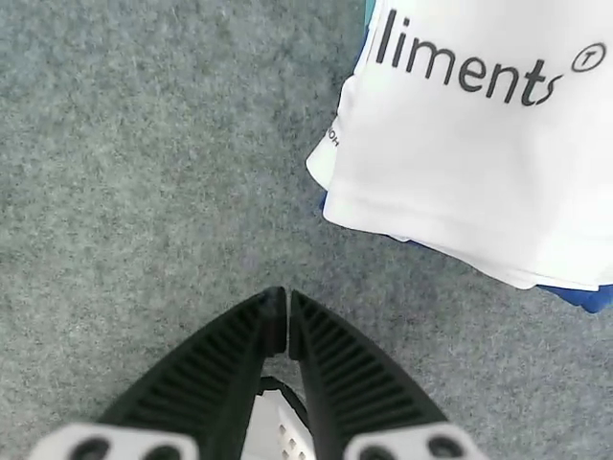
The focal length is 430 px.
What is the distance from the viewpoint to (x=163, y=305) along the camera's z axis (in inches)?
9.67

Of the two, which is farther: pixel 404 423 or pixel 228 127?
pixel 228 127

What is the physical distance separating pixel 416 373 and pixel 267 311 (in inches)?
6.75

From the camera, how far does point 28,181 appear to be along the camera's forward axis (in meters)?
0.228

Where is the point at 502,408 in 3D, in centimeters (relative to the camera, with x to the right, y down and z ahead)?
(12.1, 11.1, 26.5)

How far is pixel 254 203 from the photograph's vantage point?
232mm

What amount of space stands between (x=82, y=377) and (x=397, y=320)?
0.187 m

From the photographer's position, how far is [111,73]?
216mm

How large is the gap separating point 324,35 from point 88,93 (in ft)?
0.395

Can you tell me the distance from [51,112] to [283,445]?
8.54 inches

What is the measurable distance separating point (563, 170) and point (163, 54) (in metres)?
0.185

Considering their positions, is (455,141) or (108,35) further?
(108,35)

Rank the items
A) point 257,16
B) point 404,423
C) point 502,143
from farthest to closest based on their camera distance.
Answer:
point 257,16 → point 502,143 → point 404,423

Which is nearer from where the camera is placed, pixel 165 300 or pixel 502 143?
pixel 502 143

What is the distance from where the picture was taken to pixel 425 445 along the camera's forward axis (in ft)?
0.237

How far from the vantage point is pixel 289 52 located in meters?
0.214

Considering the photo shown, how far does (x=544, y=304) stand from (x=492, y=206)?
0.371 feet

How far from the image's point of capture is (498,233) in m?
0.173

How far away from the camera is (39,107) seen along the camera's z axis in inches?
8.64

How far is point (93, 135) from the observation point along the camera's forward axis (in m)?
0.223

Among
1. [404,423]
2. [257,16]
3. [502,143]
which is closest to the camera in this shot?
[404,423]

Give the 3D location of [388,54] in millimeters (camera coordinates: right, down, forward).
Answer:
(31, -63, 159)

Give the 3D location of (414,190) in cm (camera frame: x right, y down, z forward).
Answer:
(4.5, -1.5, 17.5)
